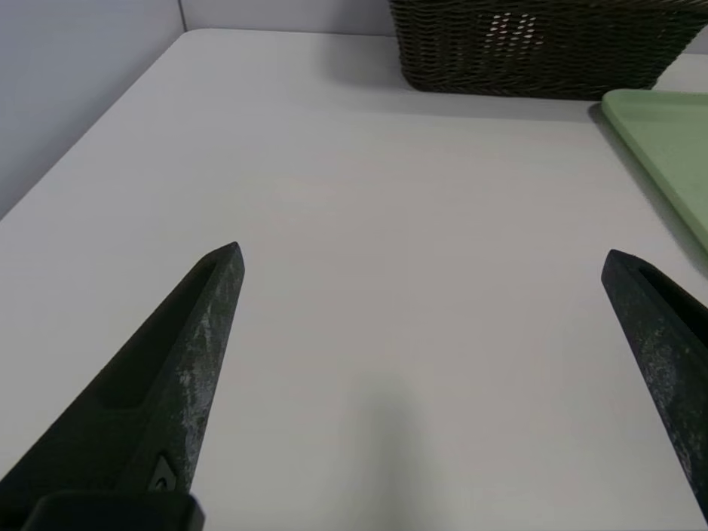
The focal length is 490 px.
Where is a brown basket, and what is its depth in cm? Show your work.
Location: (507, 47)
Edges: (400, 49), (682, 49)
Apparent size = 682 - 400 = 282 px
Actual size ~ 24.3 cm
Distance from the camera = focal length * actual size / apparent size = 490 * 24.3 / 282 = 42.2 cm
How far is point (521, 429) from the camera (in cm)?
20.2
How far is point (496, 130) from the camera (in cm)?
40.2
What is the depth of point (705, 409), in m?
0.09
